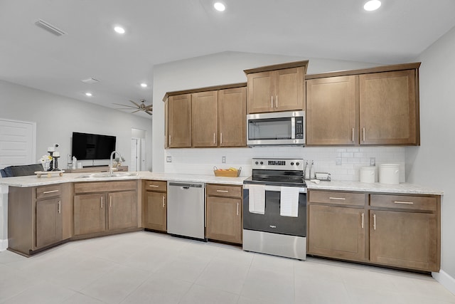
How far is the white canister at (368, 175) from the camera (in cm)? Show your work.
Opposite edges: (367, 166), (367, 183)
True size ≈ 21.4 cm
Size in pixels = 183 - 166 = 17 px
Focal length ≈ 200 px
Distance = focal length × true size / size in pixels = 200 × 21.4 / 17 = 251.8 cm
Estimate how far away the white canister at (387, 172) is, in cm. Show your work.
Opposite edges: (378, 174), (399, 174)
True size ≈ 26.1 cm
Size in pixels = 399 - 378 = 21 px
Distance = focal length × true size / size in pixels = 200 × 26.1 / 21 = 248.6 cm
